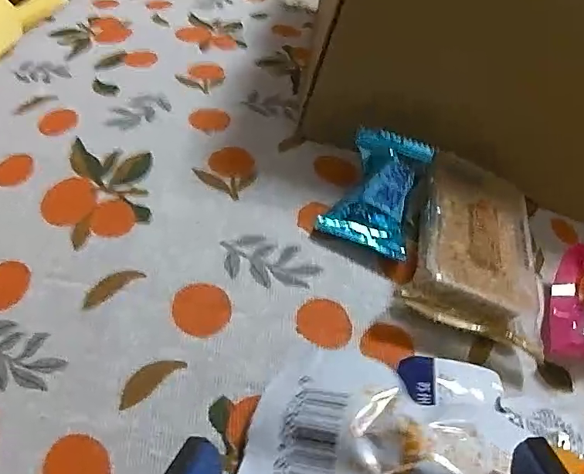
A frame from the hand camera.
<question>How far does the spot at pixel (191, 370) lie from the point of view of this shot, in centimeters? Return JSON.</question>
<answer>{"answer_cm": 14.1}</answer>
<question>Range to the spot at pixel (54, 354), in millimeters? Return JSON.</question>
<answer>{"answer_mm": 134}</answer>
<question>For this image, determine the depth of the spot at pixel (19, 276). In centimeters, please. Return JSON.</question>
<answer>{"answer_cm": 14.9}</answer>
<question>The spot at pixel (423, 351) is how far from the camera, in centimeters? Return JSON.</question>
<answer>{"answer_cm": 16.5}</answer>
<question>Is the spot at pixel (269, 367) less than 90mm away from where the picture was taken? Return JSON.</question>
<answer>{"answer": false}</answer>
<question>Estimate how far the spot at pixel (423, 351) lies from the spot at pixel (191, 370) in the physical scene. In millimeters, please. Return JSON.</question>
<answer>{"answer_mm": 83}</answer>
